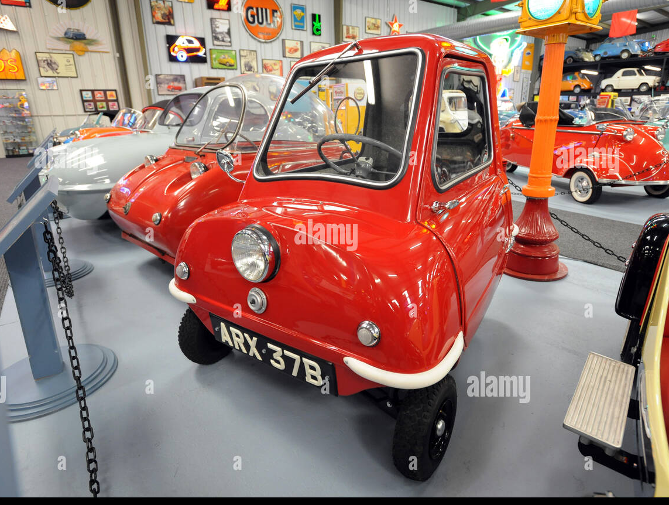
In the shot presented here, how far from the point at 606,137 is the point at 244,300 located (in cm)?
621

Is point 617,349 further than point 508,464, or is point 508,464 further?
point 617,349

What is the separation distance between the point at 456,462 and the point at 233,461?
0.98 metres

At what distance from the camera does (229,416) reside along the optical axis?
199 cm

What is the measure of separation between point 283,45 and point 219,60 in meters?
2.29

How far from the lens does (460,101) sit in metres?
2.52

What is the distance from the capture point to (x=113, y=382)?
7.32 ft

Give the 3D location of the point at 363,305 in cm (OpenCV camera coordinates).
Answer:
(10, 18, 139)

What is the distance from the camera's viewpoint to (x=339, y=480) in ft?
5.42

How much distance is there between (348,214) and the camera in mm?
1675

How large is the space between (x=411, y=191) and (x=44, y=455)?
6.49 ft

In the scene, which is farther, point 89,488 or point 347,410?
point 347,410

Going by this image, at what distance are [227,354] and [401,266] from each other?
150cm

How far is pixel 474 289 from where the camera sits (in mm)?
1787

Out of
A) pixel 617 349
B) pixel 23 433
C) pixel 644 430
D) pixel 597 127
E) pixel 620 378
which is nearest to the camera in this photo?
pixel 644 430

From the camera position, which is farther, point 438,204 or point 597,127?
point 597,127

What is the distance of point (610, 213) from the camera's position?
566 cm

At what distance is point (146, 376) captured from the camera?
7.48 feet

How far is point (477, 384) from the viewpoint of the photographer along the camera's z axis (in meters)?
2.25

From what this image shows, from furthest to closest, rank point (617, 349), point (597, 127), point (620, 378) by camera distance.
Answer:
point (597, 127), point (617, 349), point (620, 378)

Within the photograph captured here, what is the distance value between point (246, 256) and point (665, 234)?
6.40 ft

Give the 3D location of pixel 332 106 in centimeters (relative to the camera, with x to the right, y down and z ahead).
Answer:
(-2, -109, 304)

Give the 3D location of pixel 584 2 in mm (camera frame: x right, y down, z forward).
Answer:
(1789, -1791, 2970)
